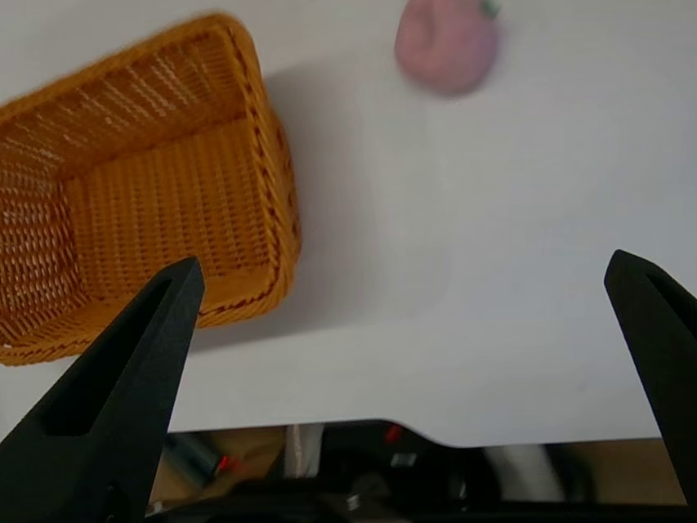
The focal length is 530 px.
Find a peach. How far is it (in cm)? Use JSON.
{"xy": [448, 40], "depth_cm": 35.1}
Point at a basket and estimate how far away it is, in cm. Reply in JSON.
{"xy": [133, 192], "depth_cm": 48.4}
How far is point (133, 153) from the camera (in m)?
0.483
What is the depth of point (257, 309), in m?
0.352
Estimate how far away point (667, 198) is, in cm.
33.8
